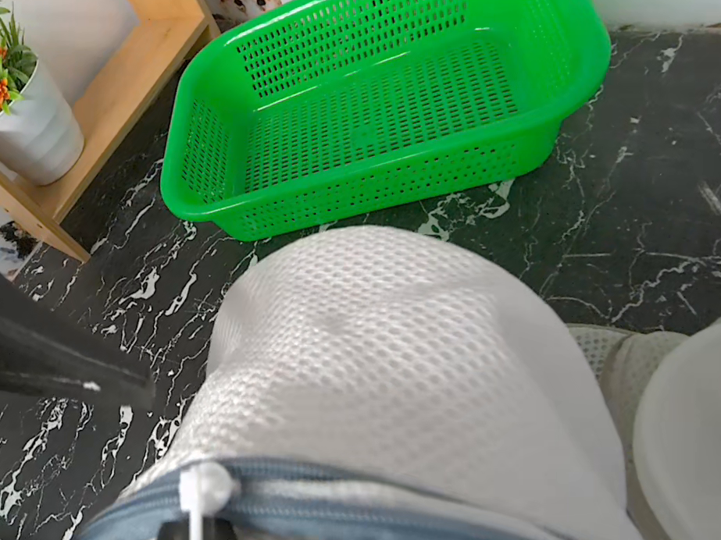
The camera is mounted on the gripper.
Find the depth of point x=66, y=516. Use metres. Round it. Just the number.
0.44
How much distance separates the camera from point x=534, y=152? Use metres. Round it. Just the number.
0.49
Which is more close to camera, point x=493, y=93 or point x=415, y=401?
point x=415, y=401
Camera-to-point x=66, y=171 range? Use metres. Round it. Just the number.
0.59
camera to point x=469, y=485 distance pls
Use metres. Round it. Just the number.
0.11
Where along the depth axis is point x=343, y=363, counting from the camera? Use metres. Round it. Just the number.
0.12
